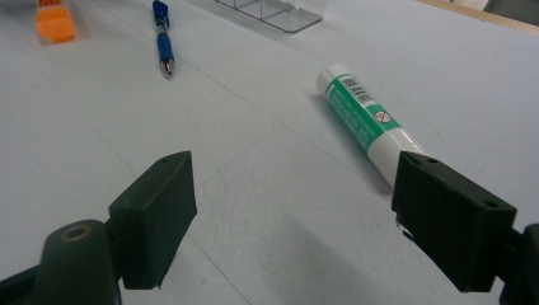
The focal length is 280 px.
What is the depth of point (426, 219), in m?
0.081
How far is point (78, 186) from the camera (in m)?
0.153
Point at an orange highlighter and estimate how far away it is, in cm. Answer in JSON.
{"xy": [55, 27], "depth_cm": 24.4}
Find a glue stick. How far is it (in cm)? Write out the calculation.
Pixel: (383, 137)
Edges: (352, 133), (382, 105)
Apparent size = √((382 − 352)² + (133 − 105)²) = 41 px
Real size ≈ 2.4 cm
Distance from the camera = focal length × real size / apparent size = 280 × 2.4 / 41 = 16.4 cm
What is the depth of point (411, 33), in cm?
28.9
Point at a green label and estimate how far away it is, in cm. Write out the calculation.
Pixel: (368, 120)
Edges: (343, 120), (373, 98)
Apparent size = √((373 − 343)² + (120 − 98)²) = 37 px
Real size ≈ 2.2 cm
Distance from the camera = focal length × real size / apparent size = 280 × 2.2 / 37 = 16.6 cm
